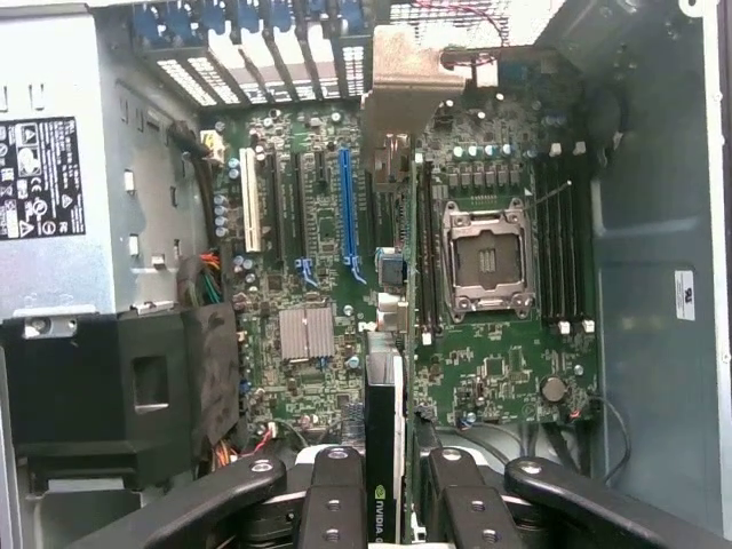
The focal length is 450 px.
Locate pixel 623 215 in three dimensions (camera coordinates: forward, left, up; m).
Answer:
(0.339, -0.197, 0.049)

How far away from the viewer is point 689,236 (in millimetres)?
268

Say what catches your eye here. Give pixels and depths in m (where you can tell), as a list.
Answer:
- gpu [386, 379]
- empty CPU socket [490, 257]: 0.383 m

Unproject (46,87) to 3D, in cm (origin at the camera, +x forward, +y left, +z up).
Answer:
(24.1, 17.2, 10.4)

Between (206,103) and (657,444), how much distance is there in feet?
1.401

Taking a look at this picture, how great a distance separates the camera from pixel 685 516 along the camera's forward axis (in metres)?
0.283

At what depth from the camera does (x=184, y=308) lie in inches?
11.82

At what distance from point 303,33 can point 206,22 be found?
0.189ft

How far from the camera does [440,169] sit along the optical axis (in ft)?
1.256

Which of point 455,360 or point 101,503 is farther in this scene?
point 455,360

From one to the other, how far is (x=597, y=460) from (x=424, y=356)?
17.6cm

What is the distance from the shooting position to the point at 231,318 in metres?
0.357

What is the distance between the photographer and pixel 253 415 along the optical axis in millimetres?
392

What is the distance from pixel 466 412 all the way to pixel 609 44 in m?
0.296

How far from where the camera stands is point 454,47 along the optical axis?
0.341 m

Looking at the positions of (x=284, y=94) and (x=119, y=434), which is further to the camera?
(x=284, y=94)

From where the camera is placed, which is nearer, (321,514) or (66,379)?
(321,514)

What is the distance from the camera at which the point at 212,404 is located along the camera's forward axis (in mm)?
310
